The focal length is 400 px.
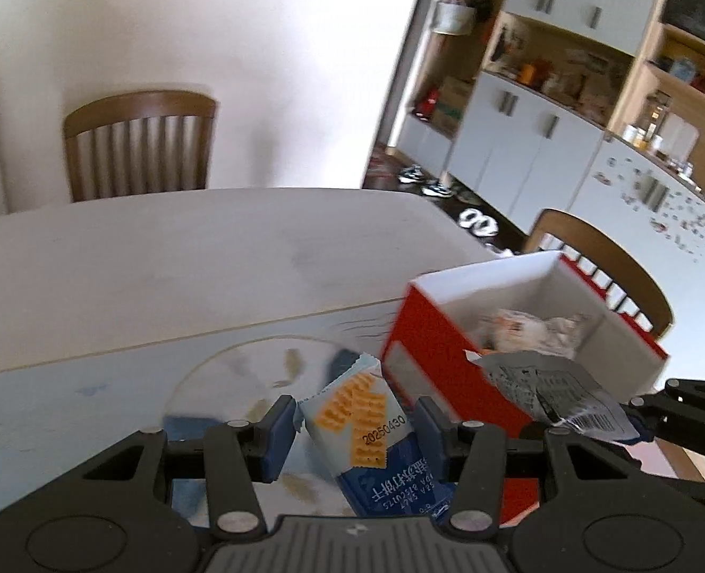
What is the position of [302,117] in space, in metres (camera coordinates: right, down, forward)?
(-0.169, -0.569, 1.244)

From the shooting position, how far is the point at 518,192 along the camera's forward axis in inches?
88.65

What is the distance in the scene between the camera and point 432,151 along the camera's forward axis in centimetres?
286.8

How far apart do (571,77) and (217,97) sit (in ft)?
7.239

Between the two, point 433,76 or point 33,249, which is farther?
point 433,76

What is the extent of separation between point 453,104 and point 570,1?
46.94 inches

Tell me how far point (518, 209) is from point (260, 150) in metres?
1.677

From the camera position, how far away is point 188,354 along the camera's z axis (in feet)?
1.160

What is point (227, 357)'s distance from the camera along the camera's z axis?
14.31 inches

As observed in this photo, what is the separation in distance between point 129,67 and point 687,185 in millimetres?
2250

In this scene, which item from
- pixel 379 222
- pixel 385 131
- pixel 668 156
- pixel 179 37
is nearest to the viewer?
pixel 379 222

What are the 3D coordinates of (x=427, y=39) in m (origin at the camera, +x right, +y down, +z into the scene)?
(0.580, -1.952, 2.659)

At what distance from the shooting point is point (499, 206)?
241.5 cm

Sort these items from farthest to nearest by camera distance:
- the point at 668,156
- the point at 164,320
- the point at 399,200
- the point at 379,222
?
1. the point at 668,156
2. the point at 399,200
3. the point at 379,222
4. the point at 164,320

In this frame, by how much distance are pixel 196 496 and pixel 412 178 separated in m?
2.822

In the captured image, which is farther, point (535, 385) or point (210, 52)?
point (210, 52)

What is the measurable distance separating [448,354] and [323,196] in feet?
1.397

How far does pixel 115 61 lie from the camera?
832 mm

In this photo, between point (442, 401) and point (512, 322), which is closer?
point (442, 401)

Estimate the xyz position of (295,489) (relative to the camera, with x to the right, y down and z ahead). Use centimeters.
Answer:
(-4.5, 15.8, 27.9)

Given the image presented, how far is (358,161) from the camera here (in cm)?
146.4

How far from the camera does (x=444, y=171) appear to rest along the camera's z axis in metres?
2.792

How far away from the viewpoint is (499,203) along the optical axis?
2.412 meters
